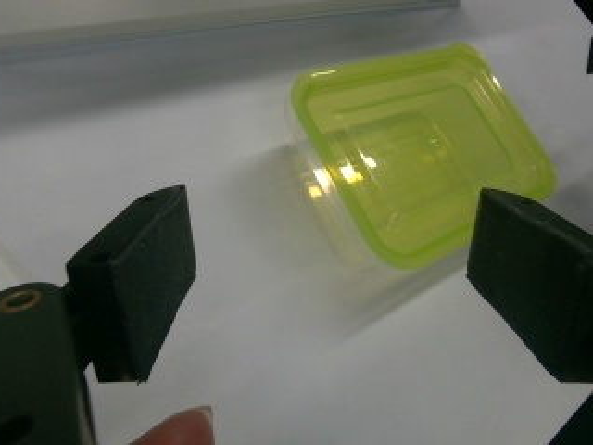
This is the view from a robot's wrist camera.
Question: Note to self: check how much farther the container @ (423, 154) is from the camera than the surface at (119, 286). Measure in mm.
Answer: 200 millimeters

Question: Okay, the surface at (419, 38) versus the surface at (371, 275): which one's closer to the camera?
Answer: the surface at (371, 275)

Question: Compute the depth of the surface at (358, 353) in camera coordinates. Measure in mm.
Answer: 207 millimeters

